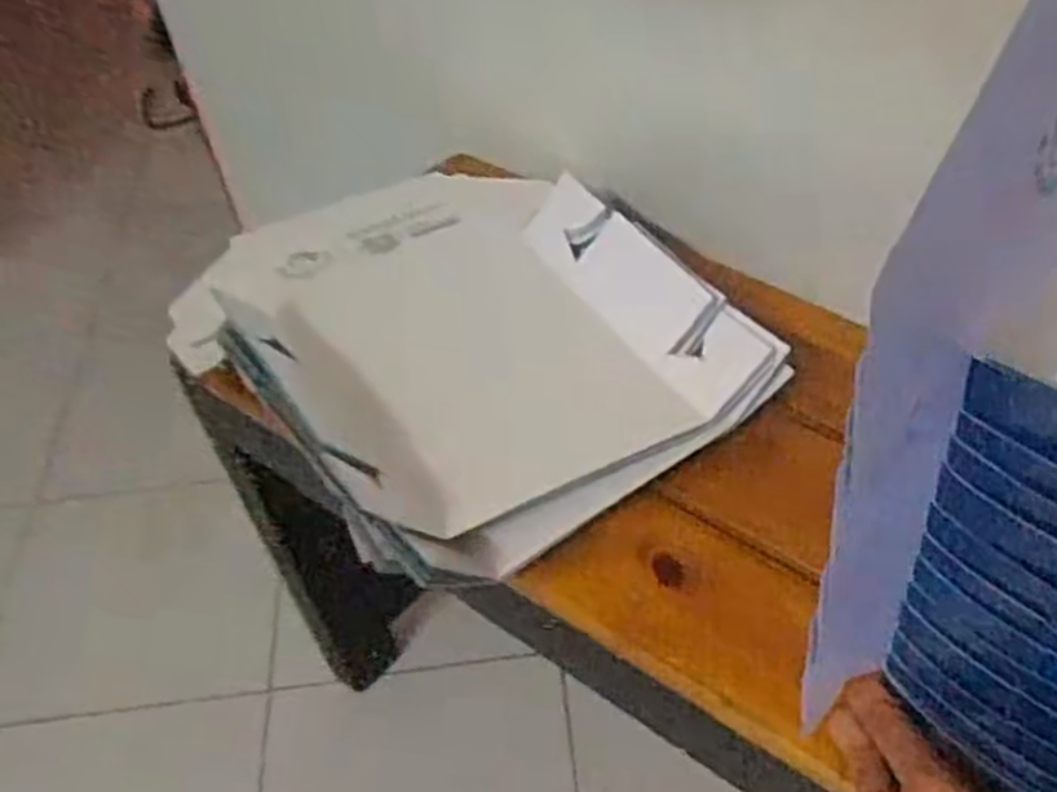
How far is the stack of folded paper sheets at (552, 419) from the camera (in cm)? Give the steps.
Edges: (300, 214), (593, 523)
Actual size ≈ 27.4 cm
Size in pixels = √((593 − 300)² + (523 − 214)²) = 426 px
Focal length ≈ 1000 px
Distance from the camera = focal length × actual size ÷ size in pixels = 1000 × 27.4 ÷ 426 = 64.3 cm
